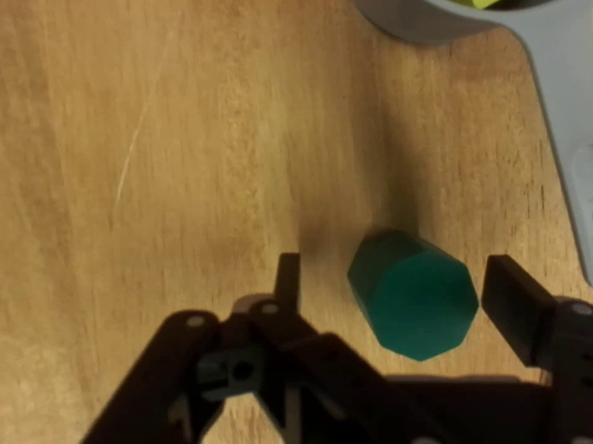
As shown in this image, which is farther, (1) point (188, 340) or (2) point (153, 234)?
(2) point (153, 234)

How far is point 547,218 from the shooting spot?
0.617ft

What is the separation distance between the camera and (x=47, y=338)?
0.19 metres

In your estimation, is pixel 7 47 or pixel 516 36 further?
pixel 7 47

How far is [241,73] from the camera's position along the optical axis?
174mm

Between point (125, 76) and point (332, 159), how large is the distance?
8.4 cm

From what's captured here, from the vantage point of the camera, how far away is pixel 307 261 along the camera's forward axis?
0.613 ft

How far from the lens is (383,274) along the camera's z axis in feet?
0.49

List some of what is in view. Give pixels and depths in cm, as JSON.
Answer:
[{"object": "green octagonal block", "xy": [420, 304], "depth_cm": 15.0}, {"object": "wooden table", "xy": [191, 153], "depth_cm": 17.8}]

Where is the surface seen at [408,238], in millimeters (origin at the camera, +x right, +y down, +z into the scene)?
(43, 6, 170)

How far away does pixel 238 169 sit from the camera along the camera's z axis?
180 mm

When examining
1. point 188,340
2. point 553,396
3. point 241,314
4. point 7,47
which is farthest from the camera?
point 7,47

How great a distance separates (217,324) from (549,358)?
7.6cm

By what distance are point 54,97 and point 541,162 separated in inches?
7.61

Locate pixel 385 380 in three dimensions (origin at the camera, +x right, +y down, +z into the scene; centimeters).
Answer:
(1.7, 3.1, 8.7)

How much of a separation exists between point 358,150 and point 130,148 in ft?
0.29

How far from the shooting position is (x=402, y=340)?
0.499 ft

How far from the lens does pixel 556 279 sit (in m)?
0.19
